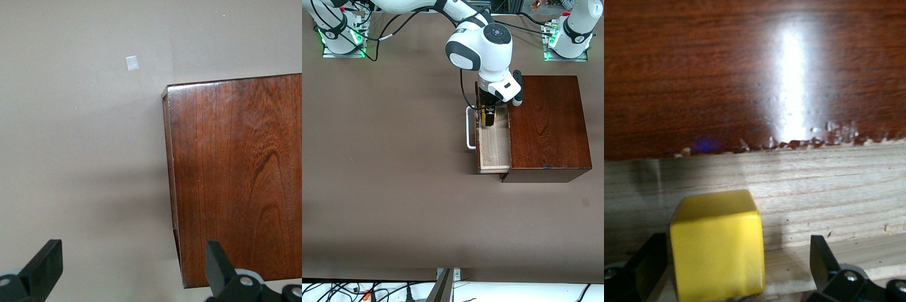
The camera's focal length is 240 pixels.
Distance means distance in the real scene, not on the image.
Report the point-to-point distance between the spot at pixel (252, 200) and the spot at pixel (143, 63). No need to be exact. Reply in plain English.
Just about 370 mm.

distance from camera to the spot at pixel (150, 120)? No need to be exact. Reply in plain English.
Approximately 576 mm.

So how far away from us is the spot at pixel (36, 242) in this picture? No need to be exact. Reply in plain English.
It's about 621 mm away.

What's the camera's distance to the spot at pixel (41, 113)? No need to be exact. Reply in plain English.
That's 569 mm.

Need depth of the spot at pixel (143, 63) from the camera. No need to be exact. Reply in plain English.
Around 554 mm.

Tell me the distance from the camera to the spot at pixel (252, 200). No need to be exact. Reply in plain English.
Estimated at 392 mm.

From this vantage point, how far off is the spot at pixel (48, 84)? No need to be exact. Reply in plain English.
Close to 558 mm.

